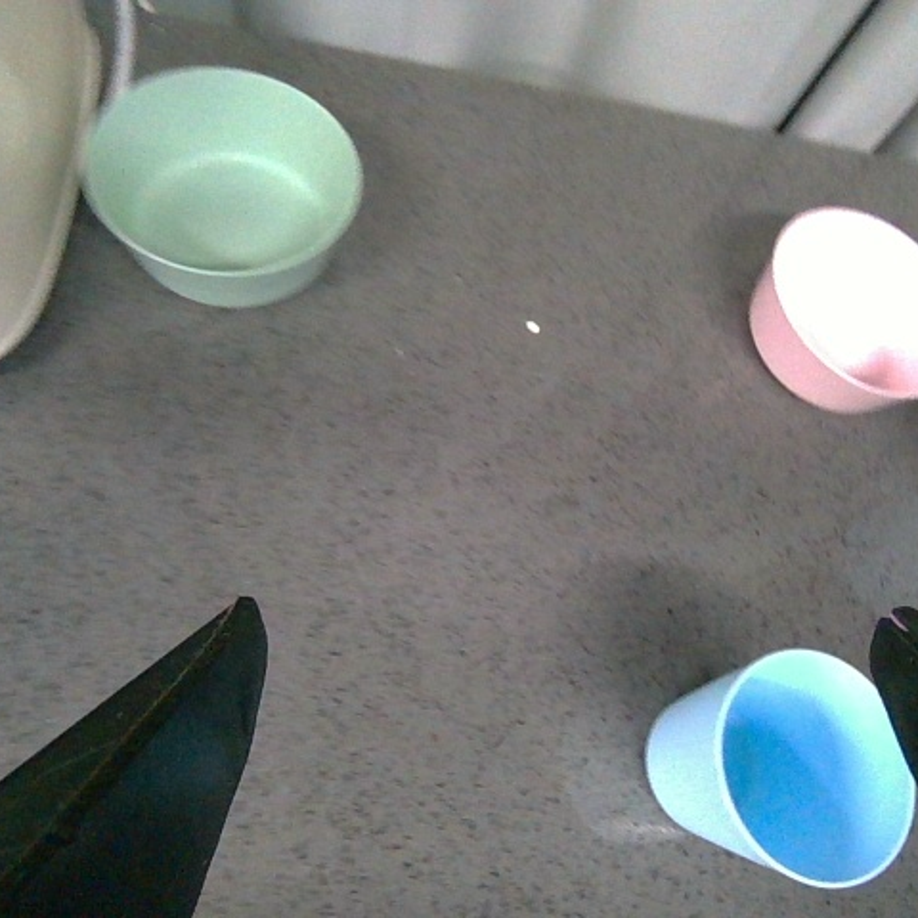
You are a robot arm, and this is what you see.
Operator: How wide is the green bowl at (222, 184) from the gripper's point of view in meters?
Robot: roughly 0.119 m
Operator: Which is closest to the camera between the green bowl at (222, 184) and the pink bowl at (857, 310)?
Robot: the green bowl
